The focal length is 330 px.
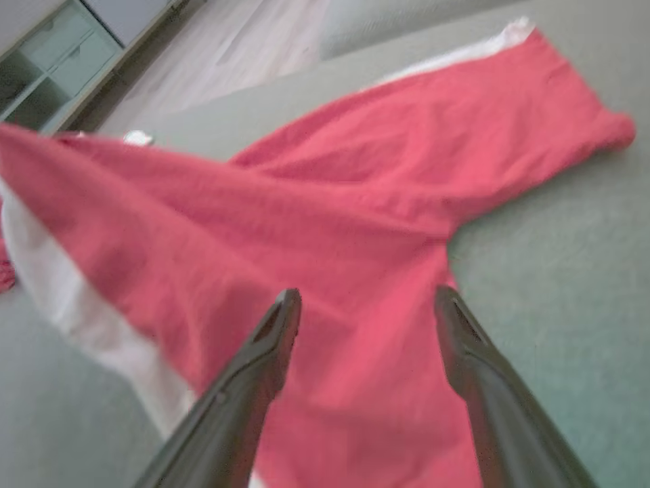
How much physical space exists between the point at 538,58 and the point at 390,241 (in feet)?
0.555

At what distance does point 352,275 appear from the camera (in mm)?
175

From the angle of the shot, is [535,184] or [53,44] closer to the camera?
[535,184]

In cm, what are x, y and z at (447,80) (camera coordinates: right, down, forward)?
(8.7, -11.7, 23.8)

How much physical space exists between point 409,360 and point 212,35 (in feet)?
8.023

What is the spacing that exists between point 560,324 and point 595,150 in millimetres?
93

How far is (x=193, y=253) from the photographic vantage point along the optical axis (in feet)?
0.554

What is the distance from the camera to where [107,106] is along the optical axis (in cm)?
224.3

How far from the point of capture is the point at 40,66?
1.801m

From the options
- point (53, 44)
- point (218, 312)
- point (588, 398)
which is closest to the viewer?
point (588, 398)

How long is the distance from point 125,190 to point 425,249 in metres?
0.159

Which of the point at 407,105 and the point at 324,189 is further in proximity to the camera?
the point at 407,105

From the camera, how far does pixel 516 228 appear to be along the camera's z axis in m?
0.162

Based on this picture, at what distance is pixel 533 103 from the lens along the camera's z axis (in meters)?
0.193

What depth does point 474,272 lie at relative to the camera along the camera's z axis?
160mm

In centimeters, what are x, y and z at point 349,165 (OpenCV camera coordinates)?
(1.6, -5.0, 21.9)

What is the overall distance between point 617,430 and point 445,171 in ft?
0.477

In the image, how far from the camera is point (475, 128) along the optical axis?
0.654 feet

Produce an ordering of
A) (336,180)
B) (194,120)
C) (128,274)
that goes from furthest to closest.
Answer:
(194,120)
(336,180)
(128,274)

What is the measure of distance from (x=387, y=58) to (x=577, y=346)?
294 millimetres

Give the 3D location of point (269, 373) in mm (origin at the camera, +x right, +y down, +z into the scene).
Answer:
(-14, 32, 81)

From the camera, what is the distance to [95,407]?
248 mm
